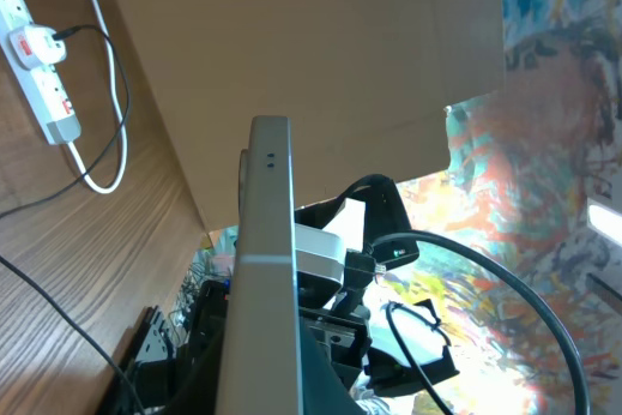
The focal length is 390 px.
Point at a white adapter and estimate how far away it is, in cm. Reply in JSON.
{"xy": [34, 53], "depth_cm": 47.4}
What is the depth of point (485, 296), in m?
2.852
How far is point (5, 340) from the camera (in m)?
0.402
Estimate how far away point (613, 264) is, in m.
2.639
